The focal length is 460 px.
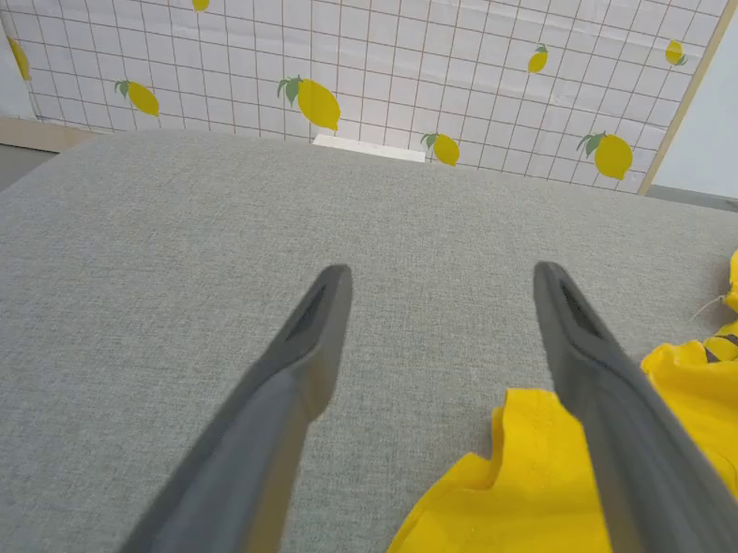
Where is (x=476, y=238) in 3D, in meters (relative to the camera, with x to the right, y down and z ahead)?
(0.072, -0.026, 0.303)

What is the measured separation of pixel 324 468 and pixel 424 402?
0.163 feet

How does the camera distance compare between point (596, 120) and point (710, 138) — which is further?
point (710, 138)

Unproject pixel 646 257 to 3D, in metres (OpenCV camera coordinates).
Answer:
(0.197, -0.013, 0.305)

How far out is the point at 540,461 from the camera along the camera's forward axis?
17.3 centimetres

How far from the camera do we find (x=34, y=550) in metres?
0.159

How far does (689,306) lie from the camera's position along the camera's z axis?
0.265 meters

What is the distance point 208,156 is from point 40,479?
258mm

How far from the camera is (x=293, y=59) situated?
2.730 feet

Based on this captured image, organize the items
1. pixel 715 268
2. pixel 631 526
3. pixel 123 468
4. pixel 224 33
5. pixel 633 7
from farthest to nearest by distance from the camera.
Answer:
pixel 224 33 > pixel 633 7 > pixel 715 268 > pixel 123 468 > pixel 631 526

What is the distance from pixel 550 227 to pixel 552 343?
0.835 ft

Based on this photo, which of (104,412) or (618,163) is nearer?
(104,412)

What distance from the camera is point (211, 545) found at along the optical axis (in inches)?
2.29

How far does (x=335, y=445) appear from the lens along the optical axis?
189 mm

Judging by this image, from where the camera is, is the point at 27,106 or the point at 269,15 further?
the point at 27,106

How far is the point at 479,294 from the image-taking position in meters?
0.260

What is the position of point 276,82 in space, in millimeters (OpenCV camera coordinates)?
(-174, -365, 865)

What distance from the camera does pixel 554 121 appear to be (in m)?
0.836

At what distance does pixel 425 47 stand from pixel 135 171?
61.0 centimetres

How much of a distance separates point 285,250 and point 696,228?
333 mm

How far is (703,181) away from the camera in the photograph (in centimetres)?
105.8

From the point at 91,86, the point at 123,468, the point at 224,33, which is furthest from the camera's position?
the point at 91,86

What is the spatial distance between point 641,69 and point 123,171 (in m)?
0.833
